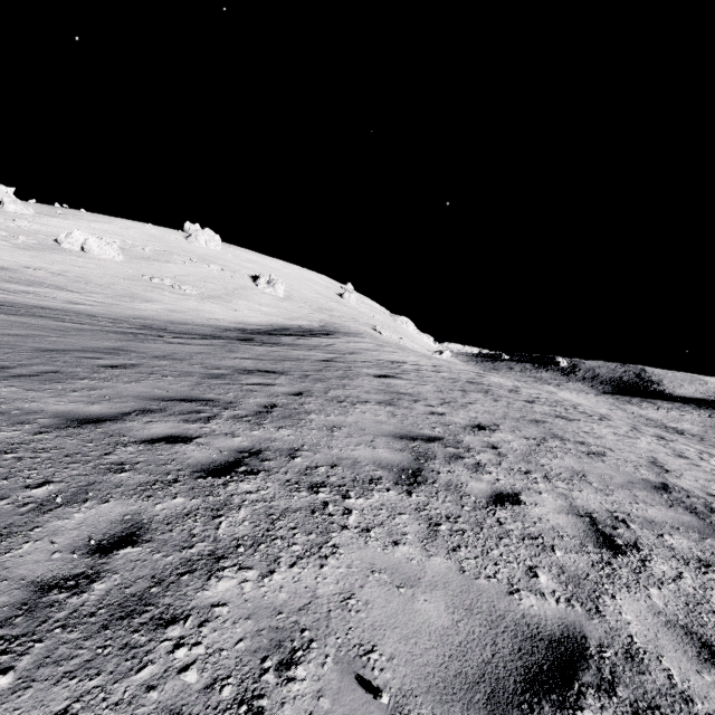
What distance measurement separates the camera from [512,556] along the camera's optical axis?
10.2 feet

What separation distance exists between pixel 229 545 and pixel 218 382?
580cm

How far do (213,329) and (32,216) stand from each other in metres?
51.8

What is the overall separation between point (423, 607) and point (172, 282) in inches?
2005

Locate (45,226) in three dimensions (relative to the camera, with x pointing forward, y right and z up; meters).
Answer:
(51.16, -44.68, 18.78)

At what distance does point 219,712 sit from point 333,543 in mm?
1342

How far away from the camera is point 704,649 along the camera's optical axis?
97.3 inches

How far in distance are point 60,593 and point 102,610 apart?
0.92ft

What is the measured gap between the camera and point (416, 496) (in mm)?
3898

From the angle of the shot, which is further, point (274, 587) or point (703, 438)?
point (703, 438)

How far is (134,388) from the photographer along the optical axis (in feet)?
21.0

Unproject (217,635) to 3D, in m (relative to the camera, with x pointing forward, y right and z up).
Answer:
(1.87, -0.73, -1.46)

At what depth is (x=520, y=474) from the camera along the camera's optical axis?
17.6 feet

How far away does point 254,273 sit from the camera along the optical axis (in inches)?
2734

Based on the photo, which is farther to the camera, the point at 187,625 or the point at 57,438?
the point at 57,438

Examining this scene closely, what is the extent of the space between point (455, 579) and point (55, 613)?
2451mm

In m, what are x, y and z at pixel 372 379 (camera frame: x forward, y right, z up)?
(11.85, 0.50, -0.72)

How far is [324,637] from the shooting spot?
77.5 inches

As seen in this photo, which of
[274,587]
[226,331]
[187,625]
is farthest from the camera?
[226,331]

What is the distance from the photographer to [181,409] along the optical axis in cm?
557

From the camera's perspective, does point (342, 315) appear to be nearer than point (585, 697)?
No

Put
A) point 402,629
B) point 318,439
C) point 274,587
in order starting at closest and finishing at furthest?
1. point 402,629
2. point 274,587
3. point 318,439

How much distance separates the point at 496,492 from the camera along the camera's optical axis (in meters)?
4.49
